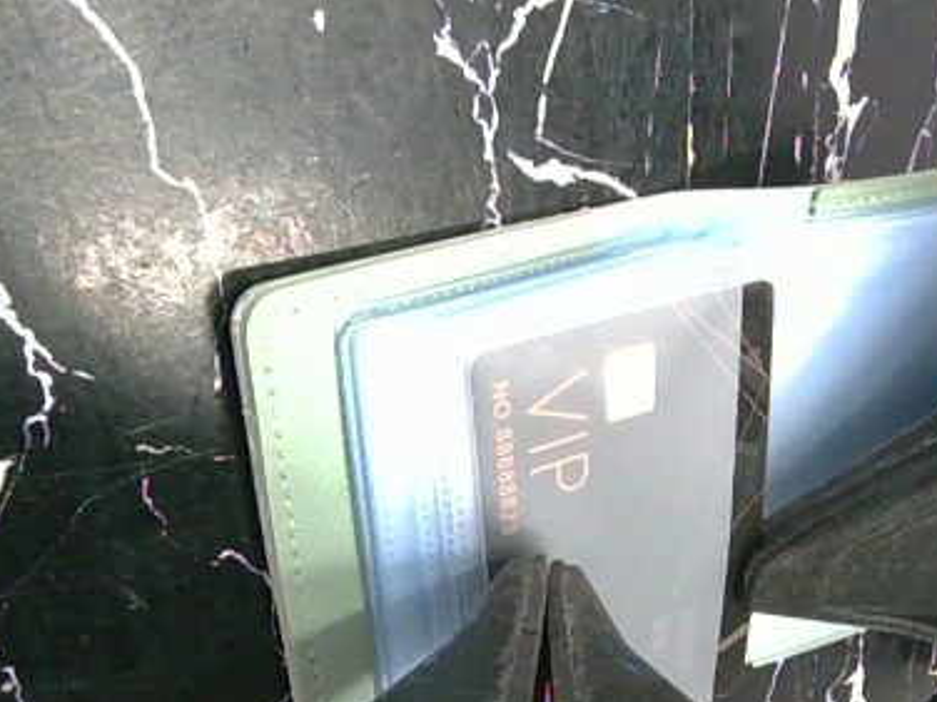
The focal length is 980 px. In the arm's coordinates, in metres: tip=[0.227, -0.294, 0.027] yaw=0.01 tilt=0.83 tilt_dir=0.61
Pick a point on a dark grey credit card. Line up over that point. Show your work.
Dark grey credit card: pixel (619, 469)
Going straight down, the gripper lands at: (542, 582)
Error right in the image ~ 0.016 m
Error up in the image ~ 0.014 m
Image right, in the arm's axes = (cos(yaw), sin(yaw)) = (cos(0.01), sin(0.01)) = (1.000, 0.010)
Image up, in the arm's axes = (-sin(yaw), cos(yaw)) = (-0.010, 1.000)
Move = error right * image right + error up * image up = 0.016 * (1.000, 0.010) + 0.014 * (-0.010, 1.000) = (0.016, 0.014) m
Goal = tip + move = (0.227, -0.294) + (0.016, 0.014) = (0.243, -0.280) m
Length of the move = sqrt(0.016**2 + 0.014**2) = 0.021 m
Lined up before the move (within 0.02 m)? 0.021 >= 0.02, so no
